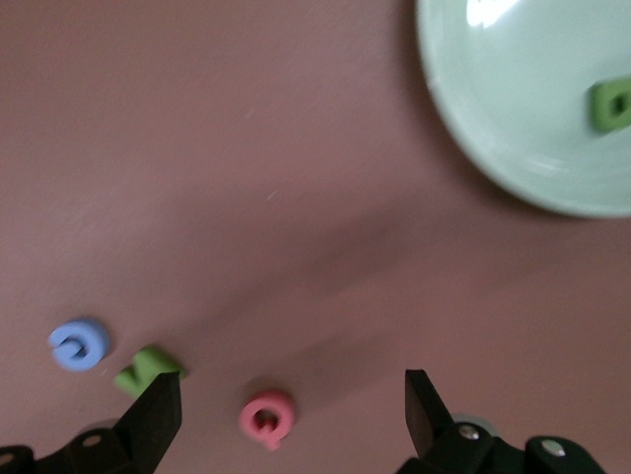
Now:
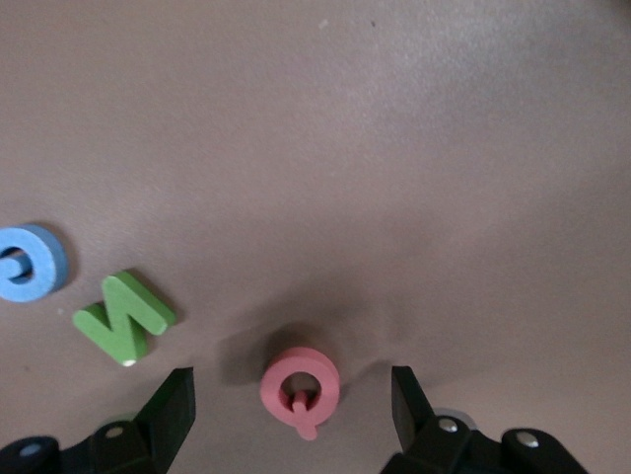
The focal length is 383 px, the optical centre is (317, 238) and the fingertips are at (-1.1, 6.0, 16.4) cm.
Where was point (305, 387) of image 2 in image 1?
[271, 415]
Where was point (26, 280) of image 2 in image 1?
[80, 356]
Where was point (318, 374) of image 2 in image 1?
[280, 408]
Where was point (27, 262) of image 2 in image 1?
[80, 343]
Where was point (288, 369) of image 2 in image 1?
[259, 406]
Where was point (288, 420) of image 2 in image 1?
[257, 439]
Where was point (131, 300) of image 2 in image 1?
[154, 364]
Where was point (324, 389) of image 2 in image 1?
[283, 417]
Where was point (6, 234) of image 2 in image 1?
[66, 327]
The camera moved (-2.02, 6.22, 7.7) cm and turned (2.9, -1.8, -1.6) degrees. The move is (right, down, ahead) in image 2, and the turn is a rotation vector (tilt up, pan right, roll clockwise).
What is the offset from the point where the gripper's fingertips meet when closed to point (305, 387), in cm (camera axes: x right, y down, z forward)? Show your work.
In image 1: (271, 415)
Lens distortion: small
With the camera's turn undone = (271, 415) rotated by (-2.9, 1.8, 1.6) degrees = (277, 437)
Shift in y = 437 - 387 = 50 px
Pixels from centre = 437 - 238 = 199 px
Depth = (focal length × move down - pixels from centre × move ahead) / shift = (383 × 6.22 - 199 × 7.7) / 50 = (2382.26 - 1532.3) / 50 = 849.96 / 50 = 17.0 cm
Right of the camera = (x - centre x) × depth / focal length = (305 - 317) × 17.0 / 383 = -0.5 cm
Down from the camera = (y - centre y) × depth / focal length = (387 - 238) × 17.0 / 383 = 6.6 cm
Offset = (right, down, depth) - fingertips = (-0.5, 6.6, 17.0) - (-1.1, 6.0, 16.4) = (0.6, 0.6, 0.6) cm
Would closing now pinch that exact spot? maybe
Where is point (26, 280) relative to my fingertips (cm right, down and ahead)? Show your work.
In image 1: (80, 356)
Lens distortion: small
With the camera's turn undone = (80, 356) rotated by (-2.9, 1.8, 1.6) degrees = (89, 369)
Shift in y = 369 - 280 = 89 px
Pixels from centre = 369 - 238 = 131 px
Depth = (focal length × move down - pixels from centre × move ahead) / shift = (383 × 6.22 - 131 × 7.7) / 89 = (2382.26 - 1008.7) / 89 = 1373.56 / 89 = 15.4 cm
Right of the camera ≈ -11.9 cm
Down from the camera ≈ 1.7 cm
Offset = (right, down, depth) - fingertips = (-11.9, 1.7, 15.4) - (-1.1, 6.0, 16.4) = (-10.8, -4.3, -1.0) cm
Would closing now pinch that exact spot? no
